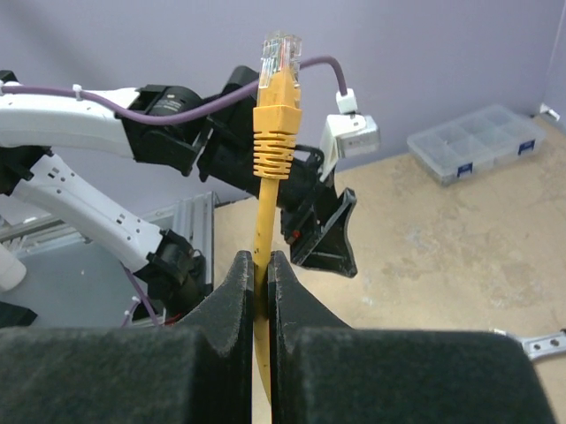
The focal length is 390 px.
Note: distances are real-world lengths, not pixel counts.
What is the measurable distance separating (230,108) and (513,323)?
456 mm

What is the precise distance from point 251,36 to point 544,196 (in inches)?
22.25

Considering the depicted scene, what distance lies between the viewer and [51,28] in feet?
2.018

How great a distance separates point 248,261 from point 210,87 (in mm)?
654

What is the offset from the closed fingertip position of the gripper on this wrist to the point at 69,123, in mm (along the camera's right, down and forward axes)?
(-214, -121, 241)

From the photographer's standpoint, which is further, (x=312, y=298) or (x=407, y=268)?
(x=407, y=268)

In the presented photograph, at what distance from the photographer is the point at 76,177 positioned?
50.2 centimetres

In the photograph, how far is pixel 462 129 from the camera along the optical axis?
77.1cm

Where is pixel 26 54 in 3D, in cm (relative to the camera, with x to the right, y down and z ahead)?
(-43.8, -27.0, 63.5)

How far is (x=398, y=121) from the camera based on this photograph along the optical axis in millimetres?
822

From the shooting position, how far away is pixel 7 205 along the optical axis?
1009mm

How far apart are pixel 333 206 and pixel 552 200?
0.458m

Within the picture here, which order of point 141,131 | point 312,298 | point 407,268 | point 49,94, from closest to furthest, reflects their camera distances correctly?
point 312,298, point 141,131, point 49,94, point 407,268

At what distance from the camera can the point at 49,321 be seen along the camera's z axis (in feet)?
2.343

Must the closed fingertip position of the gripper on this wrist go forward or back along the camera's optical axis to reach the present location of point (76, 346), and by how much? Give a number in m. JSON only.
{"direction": "back", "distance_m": 0.116}

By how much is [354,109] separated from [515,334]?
1.195 feet

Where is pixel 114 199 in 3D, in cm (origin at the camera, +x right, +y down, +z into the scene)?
(-38.5, -2.9, 85.9)

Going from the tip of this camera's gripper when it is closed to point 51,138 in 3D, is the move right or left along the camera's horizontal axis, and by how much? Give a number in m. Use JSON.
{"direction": "left", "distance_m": 0.245}

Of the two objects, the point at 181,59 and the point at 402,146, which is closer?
the point at 181,59

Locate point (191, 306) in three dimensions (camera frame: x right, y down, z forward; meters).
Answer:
(-0.154, 0.158, 0.634)

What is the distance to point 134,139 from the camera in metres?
0.379

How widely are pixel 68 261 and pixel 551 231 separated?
926 mm

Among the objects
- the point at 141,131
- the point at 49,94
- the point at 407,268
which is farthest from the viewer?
the point at 407,268

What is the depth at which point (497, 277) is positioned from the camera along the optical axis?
565mm

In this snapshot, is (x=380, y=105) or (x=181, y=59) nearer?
(x=181, y=59)

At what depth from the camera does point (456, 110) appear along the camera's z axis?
0.826 m

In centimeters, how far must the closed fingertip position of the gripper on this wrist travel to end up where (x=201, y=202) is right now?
74.7
